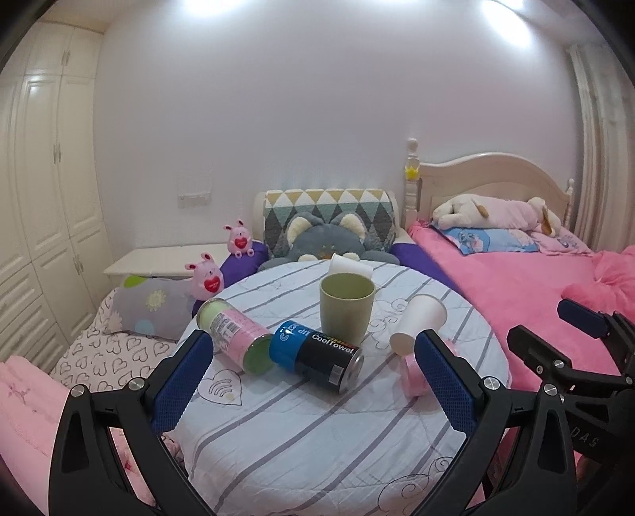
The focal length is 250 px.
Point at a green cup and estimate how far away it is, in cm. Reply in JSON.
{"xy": [347, 318], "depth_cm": 31.5}
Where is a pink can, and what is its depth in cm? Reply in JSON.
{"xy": [243, 339], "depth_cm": 29.2}
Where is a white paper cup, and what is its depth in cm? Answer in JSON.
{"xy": [424, 312], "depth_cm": 32.8}
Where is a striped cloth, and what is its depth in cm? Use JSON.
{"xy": [283, 445], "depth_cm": 20.9}
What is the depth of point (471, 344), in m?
0.321
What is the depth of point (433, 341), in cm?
9.4
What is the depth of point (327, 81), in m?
1.047
